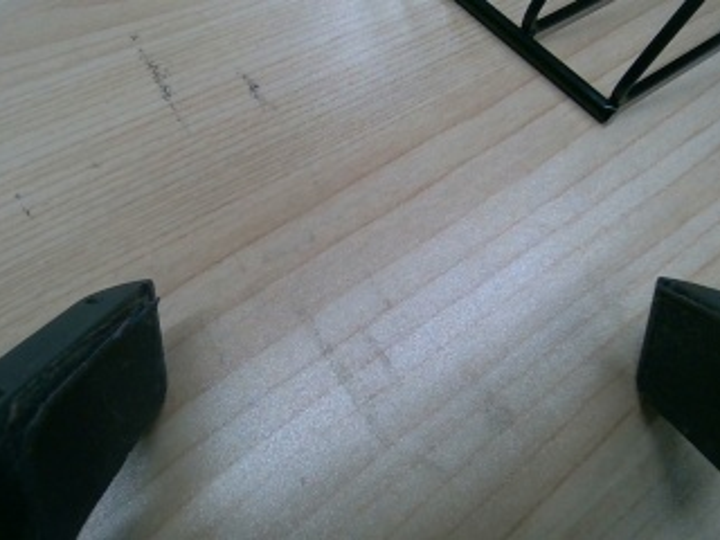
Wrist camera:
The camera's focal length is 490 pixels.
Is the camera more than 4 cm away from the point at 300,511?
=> Yep.
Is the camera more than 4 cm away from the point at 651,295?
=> Yep.
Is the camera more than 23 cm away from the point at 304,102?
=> Nope.
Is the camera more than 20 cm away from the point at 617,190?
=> Nope.
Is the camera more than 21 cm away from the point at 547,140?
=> Nope.
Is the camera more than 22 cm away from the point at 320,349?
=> Nope.
